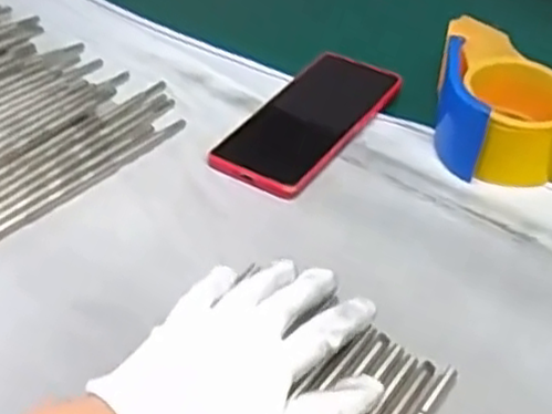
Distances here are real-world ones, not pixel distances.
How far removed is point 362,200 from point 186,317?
0.161m

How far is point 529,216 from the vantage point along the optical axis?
51.4cm

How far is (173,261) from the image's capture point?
493mm

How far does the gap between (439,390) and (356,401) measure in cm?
5.3

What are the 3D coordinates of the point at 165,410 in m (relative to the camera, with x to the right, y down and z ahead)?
(-0.052, 0.096, 0.373)

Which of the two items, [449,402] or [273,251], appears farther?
[273,251]

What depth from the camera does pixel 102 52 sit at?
26.25 inches

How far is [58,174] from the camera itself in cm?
55.5

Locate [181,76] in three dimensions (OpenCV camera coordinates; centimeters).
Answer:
(-7.7, -10.7, 64.6)

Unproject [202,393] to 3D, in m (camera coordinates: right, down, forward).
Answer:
(-0.036, 0.091, 0.383)

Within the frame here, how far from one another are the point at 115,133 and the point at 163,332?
8.50 inches

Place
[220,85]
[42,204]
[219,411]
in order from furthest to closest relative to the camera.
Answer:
1. [220,85]
2. [42,204]
3. [219,411]

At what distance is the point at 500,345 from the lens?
443 millimetres

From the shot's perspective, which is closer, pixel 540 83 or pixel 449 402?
pixel 449 402

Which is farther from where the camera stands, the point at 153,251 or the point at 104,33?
the point at 104,33

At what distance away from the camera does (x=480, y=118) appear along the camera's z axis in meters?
0.514

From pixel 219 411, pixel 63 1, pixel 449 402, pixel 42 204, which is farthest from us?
pixel 63 1

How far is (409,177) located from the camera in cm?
54.9

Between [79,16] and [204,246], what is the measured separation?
1.037ft

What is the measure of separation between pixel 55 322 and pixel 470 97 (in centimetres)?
30.2

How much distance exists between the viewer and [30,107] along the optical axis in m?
0.596

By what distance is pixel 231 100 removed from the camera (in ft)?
2.059

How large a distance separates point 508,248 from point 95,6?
438mm
